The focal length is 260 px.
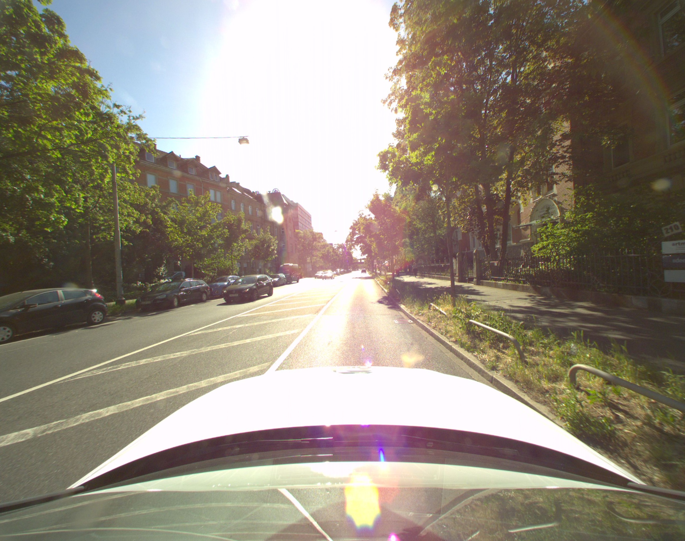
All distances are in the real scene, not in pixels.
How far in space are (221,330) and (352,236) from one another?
157 ft

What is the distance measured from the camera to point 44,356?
539 cm

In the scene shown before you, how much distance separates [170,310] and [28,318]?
499cm

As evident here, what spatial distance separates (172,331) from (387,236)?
1691cm

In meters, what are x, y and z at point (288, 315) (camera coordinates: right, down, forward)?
(-2.07, 1.62, 8.98)

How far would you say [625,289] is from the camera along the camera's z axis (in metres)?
6.28

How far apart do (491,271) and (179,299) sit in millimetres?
16549

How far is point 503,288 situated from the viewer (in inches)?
455

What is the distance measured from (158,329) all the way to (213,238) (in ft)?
42.1

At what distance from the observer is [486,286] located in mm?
13013

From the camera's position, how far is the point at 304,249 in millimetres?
78810

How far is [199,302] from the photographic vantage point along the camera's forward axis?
15.6 meters

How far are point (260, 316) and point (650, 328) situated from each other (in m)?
9.54

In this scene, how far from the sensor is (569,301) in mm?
7419

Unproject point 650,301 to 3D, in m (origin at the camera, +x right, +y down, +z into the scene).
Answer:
(6.62, 0.71, 5.60)

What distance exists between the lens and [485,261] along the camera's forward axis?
1337 centimetres

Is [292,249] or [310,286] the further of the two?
[292,249]

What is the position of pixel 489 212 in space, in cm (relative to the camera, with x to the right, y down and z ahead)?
(692, -270, 1247)

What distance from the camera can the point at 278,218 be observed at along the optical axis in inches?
2419

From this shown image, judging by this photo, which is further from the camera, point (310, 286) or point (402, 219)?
point (310, 286)

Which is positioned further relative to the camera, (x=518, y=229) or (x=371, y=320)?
(x=518, y=229)

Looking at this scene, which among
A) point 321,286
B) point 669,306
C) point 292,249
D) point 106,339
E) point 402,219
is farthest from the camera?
point 292,249

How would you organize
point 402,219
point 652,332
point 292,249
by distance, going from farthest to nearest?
point 292,249, point 402,219, point 652,332
